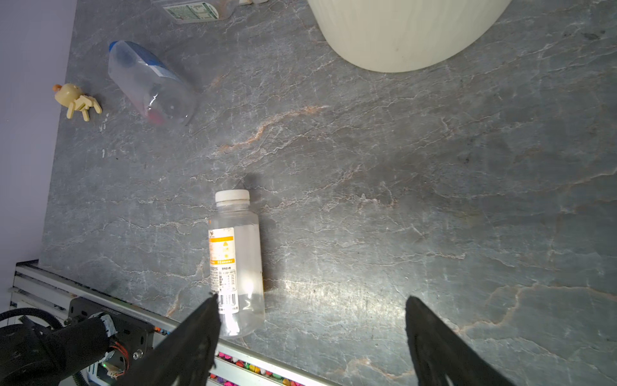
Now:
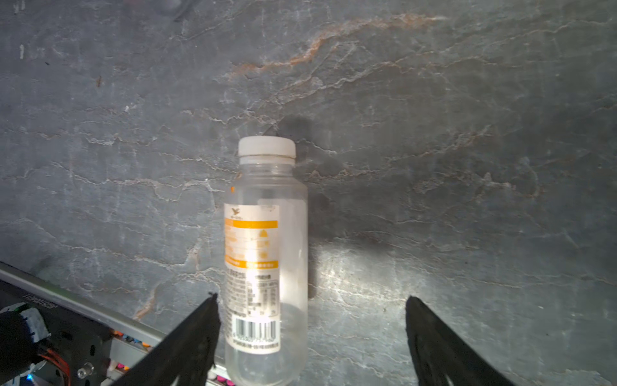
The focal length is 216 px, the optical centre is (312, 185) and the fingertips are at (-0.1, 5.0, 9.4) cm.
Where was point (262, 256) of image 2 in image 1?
[226, 257]
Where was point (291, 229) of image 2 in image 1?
[247, 242]
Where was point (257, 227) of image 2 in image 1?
[222, 241]
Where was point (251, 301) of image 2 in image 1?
[221, 283]
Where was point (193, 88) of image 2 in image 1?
[196, 163]
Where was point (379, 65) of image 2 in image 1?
[295, 137]
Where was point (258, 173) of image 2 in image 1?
[226, 210]
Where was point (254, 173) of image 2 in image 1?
[224, 211]
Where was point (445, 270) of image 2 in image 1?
[347, 259]
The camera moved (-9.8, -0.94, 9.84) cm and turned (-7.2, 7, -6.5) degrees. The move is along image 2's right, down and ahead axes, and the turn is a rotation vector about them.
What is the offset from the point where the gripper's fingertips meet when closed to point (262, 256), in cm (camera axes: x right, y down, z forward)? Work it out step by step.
Match in image 1: (226, 257)
Lens distortion: small
Corrected for the turn = (226, 257) rotated by (7.2, -7, 6.5) degrees = (191, 219)
Disparity in x = 191 - 262 = -71 px
Pixels from centre = 191 - 312 = -121 px
Depth = (focal length * move right - pixels from centre * move ahead) / disparity = (216 * (-9.8) - (-121) * 9.84) / (-71) = (-2116.8 - (-1190.64)) / (-71) = -926.16 / (-71) = 13.0 cm
Right of the camera ~ -3.0 cm
Down from the camera ~ 4.0 cm
From the fingertips = (right, down, depth) - fingertips = (-3.0, 4.0, 13.0) - (-0.1, 5.0, 9.4) = (-2.9, -1.0, 3.6) cm
Would closing now pinch that exact spot? no
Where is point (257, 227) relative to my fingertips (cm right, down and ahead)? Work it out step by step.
Match in image 1: (222, 241)
Lens distortion: small
Corrected for the turn = (222, 241) rotated by (7.2, -7, 6.5) degrees = (187, 203)
Disparity in x = 187 - 257 = -70 px
Pixels from centre = 187 - 312 = -125 px
Depth = (focal length * move right - pixels from centre * move ahead) / disparity = (216 * (-9.8) - (-125) * 9.84) / (-70) = (-2116.8 - (-1230)) / (-70) = -886.8 / (-70) = 12.7 cm
Right of the camera ~ -3.2 cm
Down from the camera ~ 2.3 cm
From the fingertips = (right, down, depth) - fingertips = (-3.2, 2.3, 12.7) - (-0.1, 5.0, 9.4) = (-3.1, -2.7, 3.3) cm
Would closing now pinch that exact spot? no
